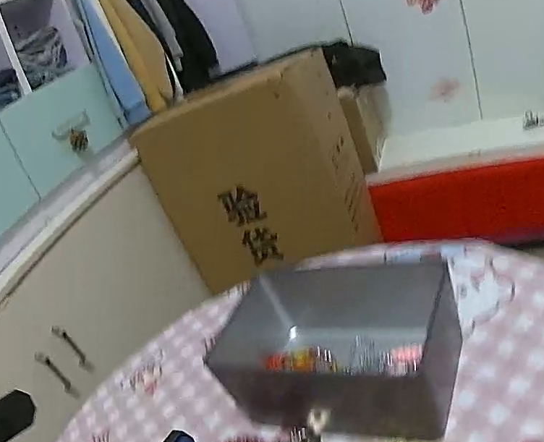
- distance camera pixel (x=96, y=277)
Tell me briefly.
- The depth of pixel (x=96, y=277) is 93.2 cm.
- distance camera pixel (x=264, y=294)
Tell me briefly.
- The depth of pixel (x=264, y=294) is 33.4 cm.
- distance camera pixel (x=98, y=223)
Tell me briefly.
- The depth of pixel (x=98, y=223) is 97.1 cm.
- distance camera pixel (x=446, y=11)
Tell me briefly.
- The depth of pixel (x=446, y=11) is 131.1 cm.
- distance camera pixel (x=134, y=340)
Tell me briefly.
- The depth of pixel (x=134, y=340) is 98.9 cm.
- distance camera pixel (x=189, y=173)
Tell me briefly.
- The depth of pixel (x=189, y=173) is 107.2 cm.
